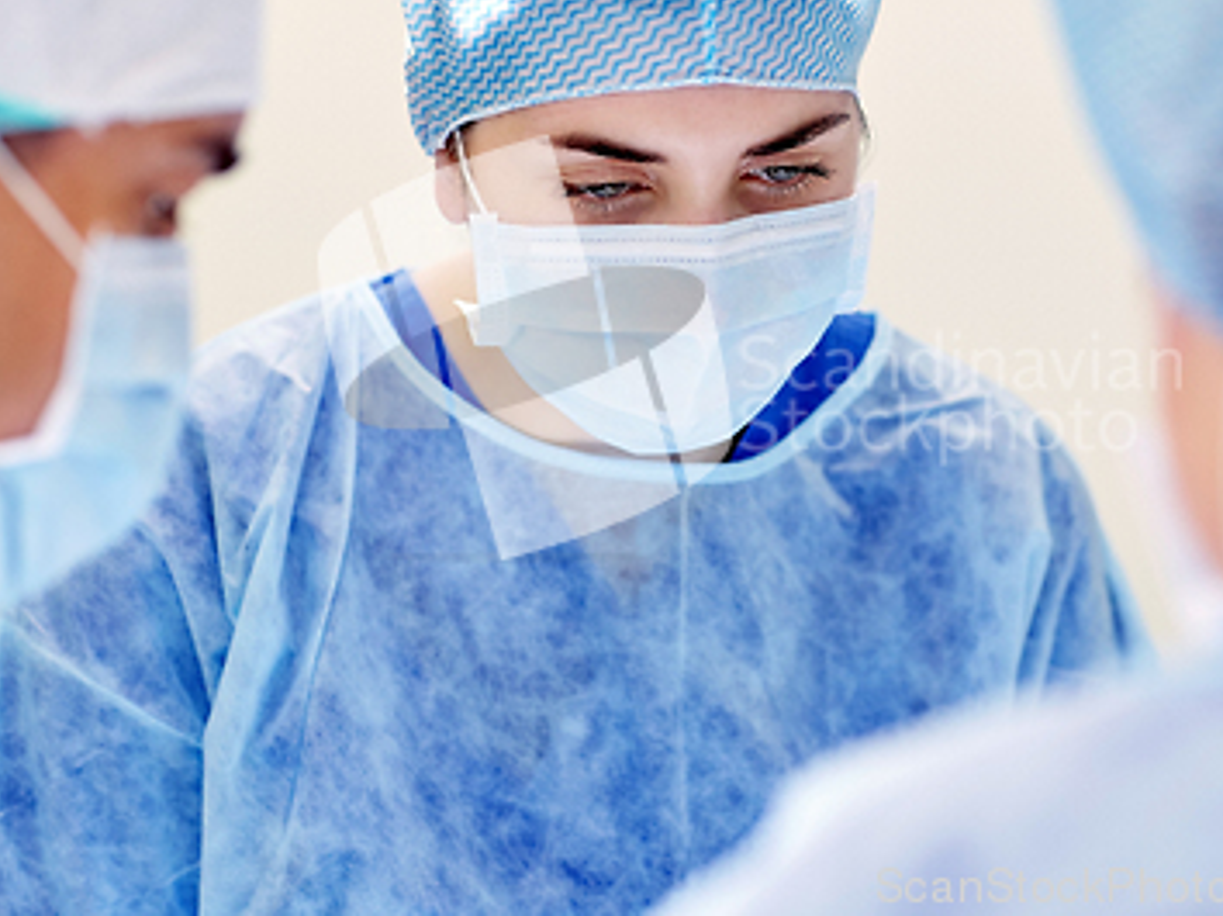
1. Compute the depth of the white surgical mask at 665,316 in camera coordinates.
About 66.3 centimetres.
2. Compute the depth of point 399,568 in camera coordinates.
About 67.3 centimetres.
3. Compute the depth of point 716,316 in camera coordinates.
About 66.4 centimetres.
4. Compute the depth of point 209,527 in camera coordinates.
About 65.9 centimetres.
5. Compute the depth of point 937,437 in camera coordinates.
About 73.4 centimetres.
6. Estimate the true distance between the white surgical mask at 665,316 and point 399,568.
That's roughly 12.7 centimetres.
